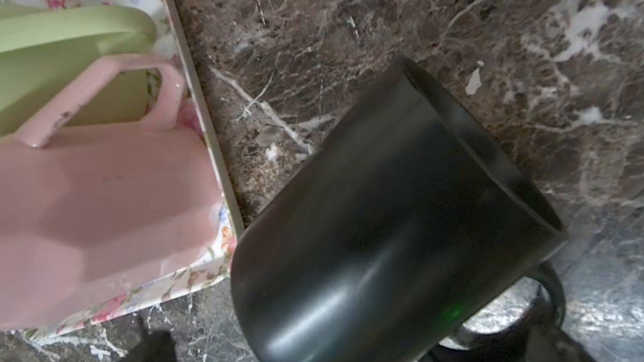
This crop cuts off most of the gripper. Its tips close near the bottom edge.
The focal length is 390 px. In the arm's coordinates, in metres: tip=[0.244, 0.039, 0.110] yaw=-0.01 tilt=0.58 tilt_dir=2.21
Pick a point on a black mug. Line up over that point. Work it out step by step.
Black mug: at (408, 222)
Where the gripper would land: (385, 306)
Offset right in the image: about 0.008 m
Offset up in the image: about 0.025 m
Image right, in the arm's axes = (cos(yaw), sin(yaw)) = (cos(-0.01), sin(-0.01)) = (1.000, -0.010)
Image up, in the arm's axes = (-sin(yaw), cos(yaw)) = (0.010, 1.000)
Move = offset right * image right + offset up * image up = 0.008 * (1.000, -0.010) + 0.025 * (0.010, 1.000) = (0.008, 0.025) m
Target = tip + move = (0.244, 0.039) + (0.008, 0.025) = (0.252, 0.064) m
Distance to move = sqrt(0.008^2 + 0.025^2) = 0.026 m
Lined up to begin with (within 0.02 m)? 0.026 >= 0.02, so no
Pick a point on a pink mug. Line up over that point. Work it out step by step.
Pink mug: at (34, 227)
Where the gripper would land: (385, 306)
Offset right in the image: about -0.119 m
Offset up in the image: about 0.017 m
Image right, in the arm's axes = (cos(yaw), sin(yaw)) = (cos(-0.01), sin(-0.01)) = (1.000, -0.010)
Image up, in the arm's axes = (-sin(yaw), cos(yaw)) = (0.010, 1.000)
Move = offset right * image right + offset up * image up = -0.119 * (1.000, -0.010) + 0.017 * (0.010, 1.000) = (-0.119, 0.018) m
Target = tip + move = (0.244, 0.039) + (-0.119, 0.018) = (0.125, 0.057) m
Distance to move = sqrt((-0.119)^2 + 0.018^2) = 0.120 m
Lined up to begin with (within 0.02 m)? 0.120 >= 0.02, so no
